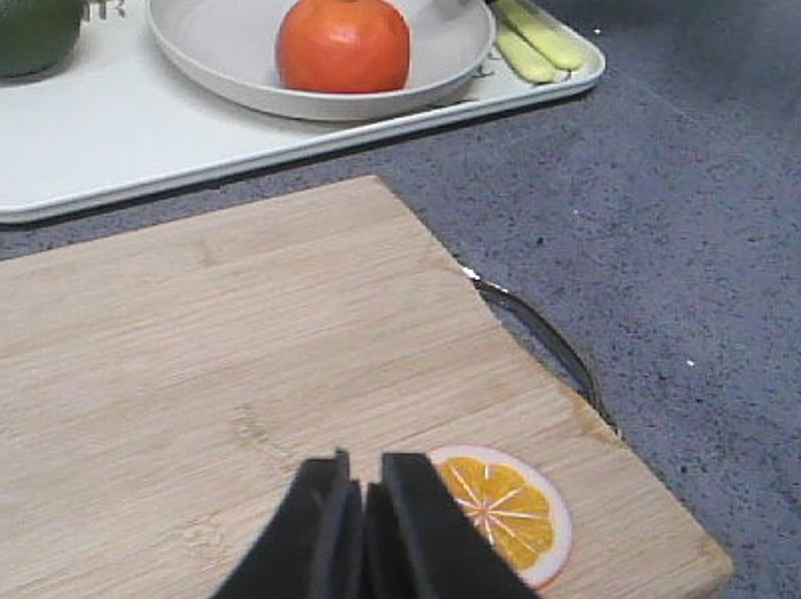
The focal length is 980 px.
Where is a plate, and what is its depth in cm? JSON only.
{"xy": [216, 8], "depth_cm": 60.9}
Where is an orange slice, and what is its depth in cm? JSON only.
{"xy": [510, 502], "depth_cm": 32.0}
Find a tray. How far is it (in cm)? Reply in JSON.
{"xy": [110, 128], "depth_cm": 49.6}
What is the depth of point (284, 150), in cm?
47.8
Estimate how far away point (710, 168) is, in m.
0.525
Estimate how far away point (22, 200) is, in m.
0.444
